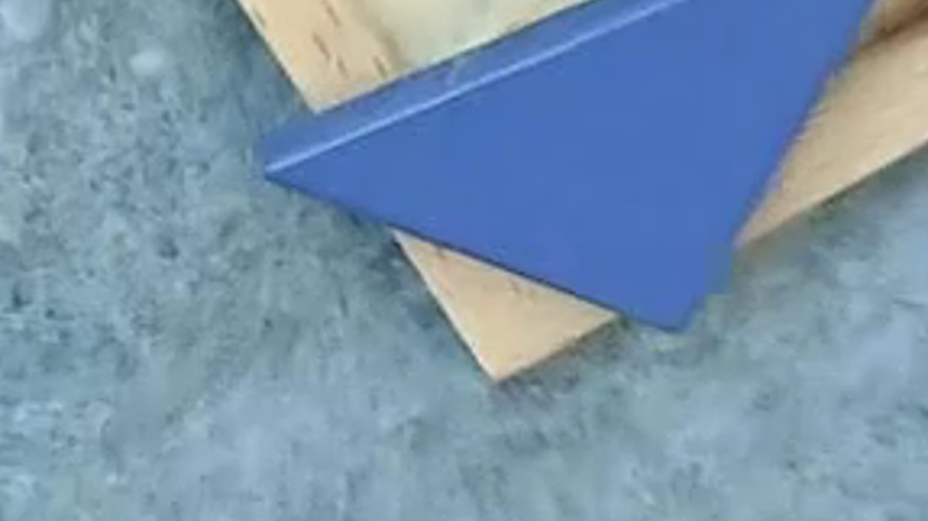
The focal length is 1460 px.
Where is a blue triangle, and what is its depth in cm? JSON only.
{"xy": [603, 150], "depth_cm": 14.0}
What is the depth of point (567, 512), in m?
0.180
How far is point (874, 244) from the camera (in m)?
0.164
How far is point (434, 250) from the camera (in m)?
0.153
